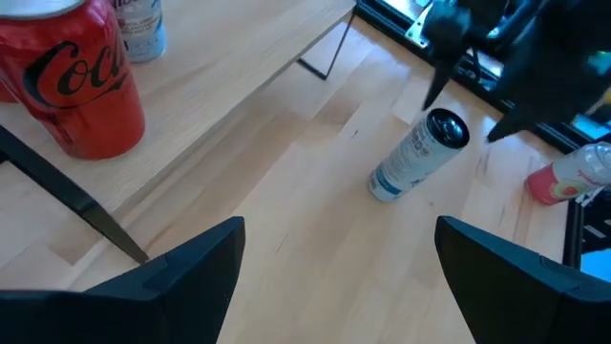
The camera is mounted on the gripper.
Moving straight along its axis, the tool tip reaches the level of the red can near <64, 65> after 6.8 centimetres.
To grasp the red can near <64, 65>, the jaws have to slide left.
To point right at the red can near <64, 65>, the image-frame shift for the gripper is up.
